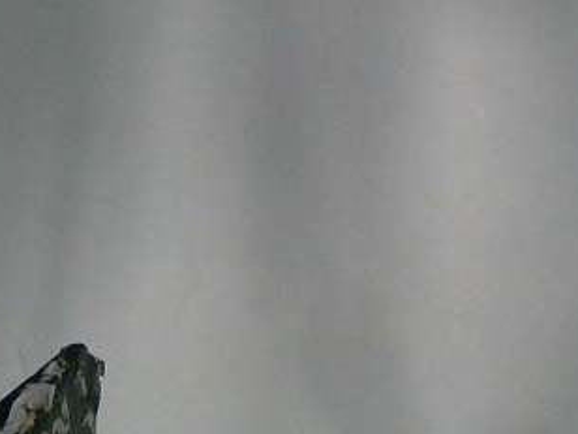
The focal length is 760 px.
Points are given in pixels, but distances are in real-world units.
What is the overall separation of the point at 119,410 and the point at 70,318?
3.7 centimetres

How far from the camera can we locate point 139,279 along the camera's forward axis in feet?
0.907

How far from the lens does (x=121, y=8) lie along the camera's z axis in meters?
0.316

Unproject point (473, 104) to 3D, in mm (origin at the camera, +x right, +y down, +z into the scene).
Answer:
(76, -47, 309)

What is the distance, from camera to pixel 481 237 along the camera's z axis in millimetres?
288

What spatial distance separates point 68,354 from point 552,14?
293mm

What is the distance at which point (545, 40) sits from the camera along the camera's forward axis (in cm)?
32.2

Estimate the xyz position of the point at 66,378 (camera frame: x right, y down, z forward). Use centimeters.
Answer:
(-2.6, 1.9, 9.2)

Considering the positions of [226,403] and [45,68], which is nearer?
[226,403]

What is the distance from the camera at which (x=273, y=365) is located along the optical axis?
0.268m

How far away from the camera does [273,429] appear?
0.855 feet

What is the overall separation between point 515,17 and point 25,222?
0.218m

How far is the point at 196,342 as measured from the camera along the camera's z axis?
0.270 meters

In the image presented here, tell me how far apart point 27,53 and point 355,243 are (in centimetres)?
15.0

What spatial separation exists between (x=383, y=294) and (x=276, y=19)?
4.89 inches

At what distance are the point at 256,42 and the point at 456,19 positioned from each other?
88 mm

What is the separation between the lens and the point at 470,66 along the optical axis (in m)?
0.315

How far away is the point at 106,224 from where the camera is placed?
0.283 meters

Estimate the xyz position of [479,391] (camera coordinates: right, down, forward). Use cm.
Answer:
(6.8, 6.2, 26.8)

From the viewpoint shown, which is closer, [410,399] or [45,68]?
[410,399]
